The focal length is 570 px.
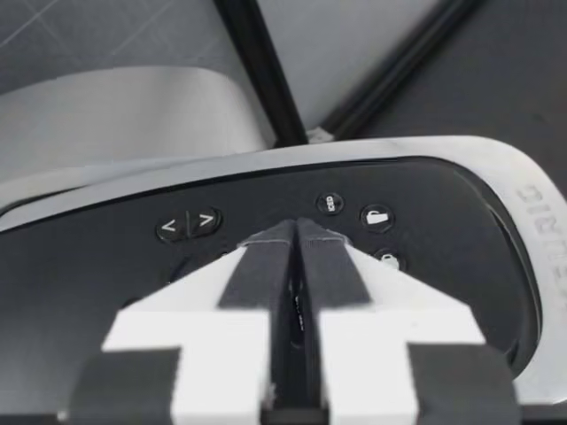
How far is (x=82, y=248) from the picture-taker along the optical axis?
0.184 metres

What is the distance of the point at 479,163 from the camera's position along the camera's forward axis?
18.8cm

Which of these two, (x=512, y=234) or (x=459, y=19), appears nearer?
(x=512, y=234)

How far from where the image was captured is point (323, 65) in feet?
1.539

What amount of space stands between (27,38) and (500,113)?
384 millimetres

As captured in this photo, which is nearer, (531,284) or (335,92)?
(531,284)

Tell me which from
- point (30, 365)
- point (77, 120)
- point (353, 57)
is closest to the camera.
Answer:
point (30, 365)

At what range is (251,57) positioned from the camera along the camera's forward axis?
38.8 cm

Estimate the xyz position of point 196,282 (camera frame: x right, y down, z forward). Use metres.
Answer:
(-0.015, 0.010, 0.080)

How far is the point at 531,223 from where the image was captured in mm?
179

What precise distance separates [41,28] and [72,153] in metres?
0.108

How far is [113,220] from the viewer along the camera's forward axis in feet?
0.612

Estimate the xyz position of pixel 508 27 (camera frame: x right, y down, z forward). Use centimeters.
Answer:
(19.8, -17.4, 53.9)

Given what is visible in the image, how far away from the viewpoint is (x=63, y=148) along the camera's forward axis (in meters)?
0.214

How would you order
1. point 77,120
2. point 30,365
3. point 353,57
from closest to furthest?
point 30,365, point 77,120, point 353,57

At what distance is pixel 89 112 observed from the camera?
8.86 inches

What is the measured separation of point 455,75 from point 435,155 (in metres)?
0.371

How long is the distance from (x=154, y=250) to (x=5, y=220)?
0.061 metres

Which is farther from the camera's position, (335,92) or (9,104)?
(335,92)

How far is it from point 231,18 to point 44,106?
158 mm

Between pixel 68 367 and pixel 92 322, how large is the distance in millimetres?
14

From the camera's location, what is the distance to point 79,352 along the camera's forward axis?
16.9 cm

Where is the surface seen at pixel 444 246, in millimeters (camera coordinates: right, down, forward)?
(43, 11, 171)
